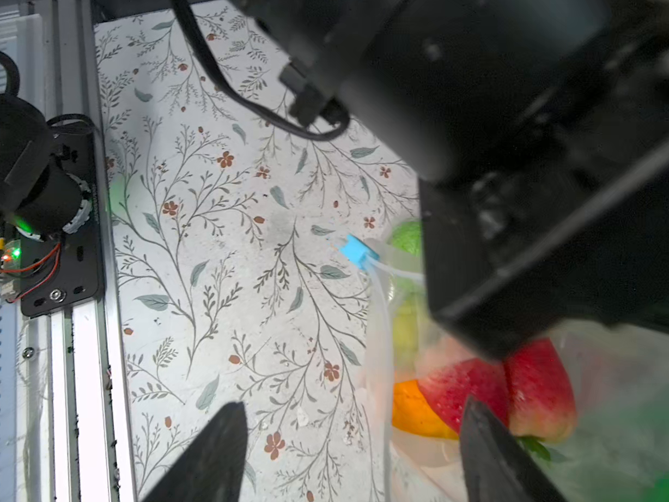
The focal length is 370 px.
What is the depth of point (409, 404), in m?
0.243
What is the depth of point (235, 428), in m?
0.085
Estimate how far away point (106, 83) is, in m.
0.453
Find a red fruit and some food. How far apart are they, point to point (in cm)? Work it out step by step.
Red fruit: pixel (536, 377), depth: about 24.3 cm
Food: pixel (417, 418), depth: about 24.0 cm
Offset in the image plane: about 8.3 cm
Depth offset = 24.3 - 24.0 = 0.3 cm
Distance = sqrt(offset in the image plane^2 + depth offset^2) = sqrt(8.3^2 + 0.3^2) = 8.3 cm
